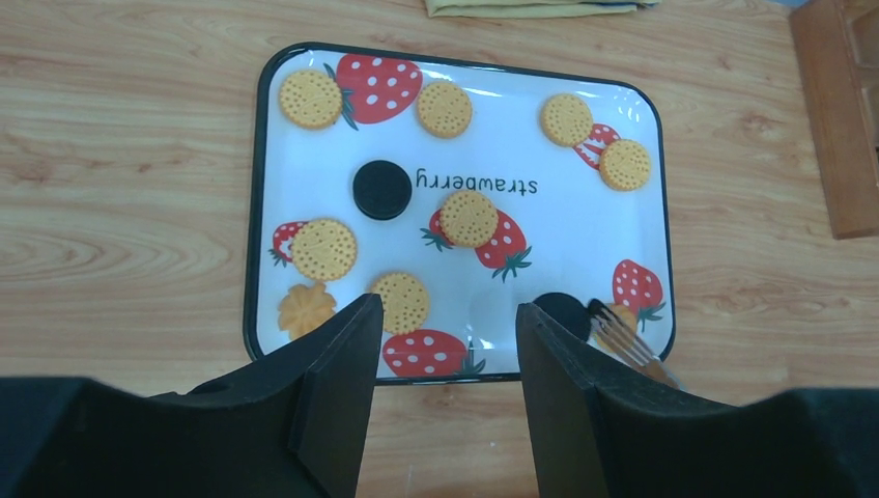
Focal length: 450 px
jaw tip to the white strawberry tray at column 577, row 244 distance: 27.4 centimetres
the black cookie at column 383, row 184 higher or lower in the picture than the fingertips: higher
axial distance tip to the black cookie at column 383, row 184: 19.2 centimetres
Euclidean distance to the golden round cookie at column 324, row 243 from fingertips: 21.6 centimetres
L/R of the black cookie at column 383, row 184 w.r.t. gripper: left
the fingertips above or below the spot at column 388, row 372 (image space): above
